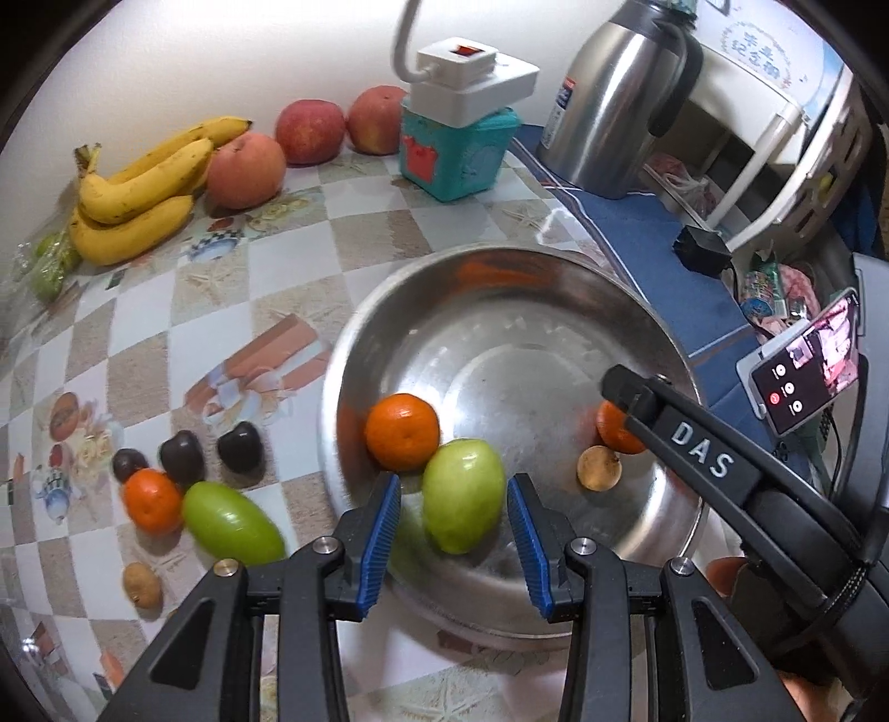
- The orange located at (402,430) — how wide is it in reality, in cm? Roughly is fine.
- Around 3cm across.
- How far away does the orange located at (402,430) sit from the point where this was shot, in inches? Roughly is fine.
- The camera is 6in from the orange located at (402,430).
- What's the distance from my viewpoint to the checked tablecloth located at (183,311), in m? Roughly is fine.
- It's roughly 0.18m from the lens.
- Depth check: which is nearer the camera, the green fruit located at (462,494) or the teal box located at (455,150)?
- The green fruit is closest.
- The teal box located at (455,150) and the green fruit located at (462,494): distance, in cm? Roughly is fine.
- I'd say 23cm.
